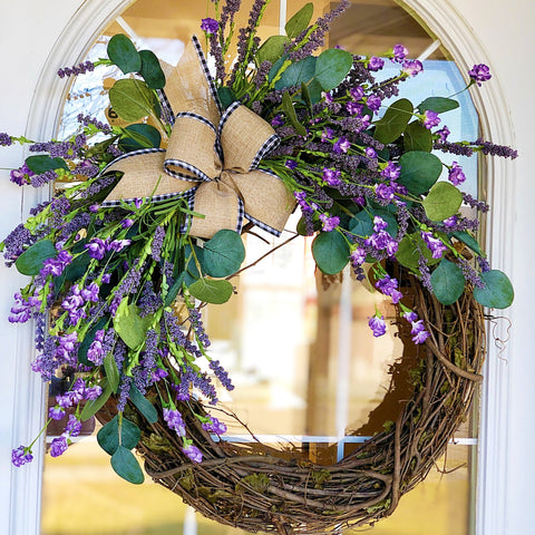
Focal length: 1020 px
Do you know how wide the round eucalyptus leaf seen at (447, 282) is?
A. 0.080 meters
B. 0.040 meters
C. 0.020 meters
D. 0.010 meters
B
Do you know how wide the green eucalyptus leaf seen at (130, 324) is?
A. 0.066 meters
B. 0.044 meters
B
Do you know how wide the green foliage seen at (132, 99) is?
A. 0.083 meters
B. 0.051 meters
B
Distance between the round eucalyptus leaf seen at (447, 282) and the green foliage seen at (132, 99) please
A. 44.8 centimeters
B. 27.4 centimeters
A
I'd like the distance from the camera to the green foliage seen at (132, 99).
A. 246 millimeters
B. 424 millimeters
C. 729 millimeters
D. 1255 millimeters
D
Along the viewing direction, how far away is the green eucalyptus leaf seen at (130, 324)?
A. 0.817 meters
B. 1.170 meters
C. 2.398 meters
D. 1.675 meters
B
